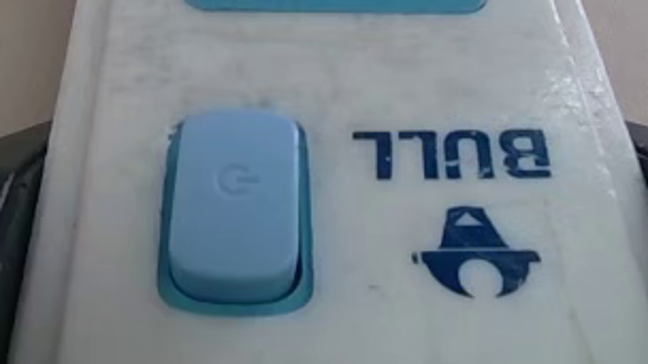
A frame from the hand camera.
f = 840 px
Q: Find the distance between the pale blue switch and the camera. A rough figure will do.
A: I'd estimate 7 cm.
